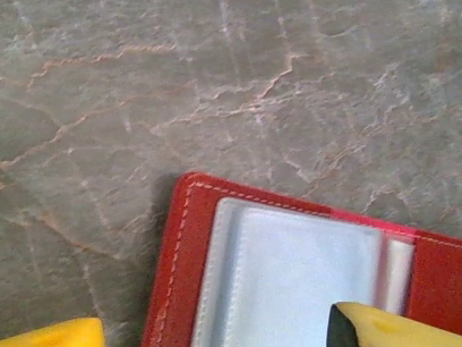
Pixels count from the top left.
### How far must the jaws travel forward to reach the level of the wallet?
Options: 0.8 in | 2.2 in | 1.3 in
1.3 in

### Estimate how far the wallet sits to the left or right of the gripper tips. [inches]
right 0.4 in

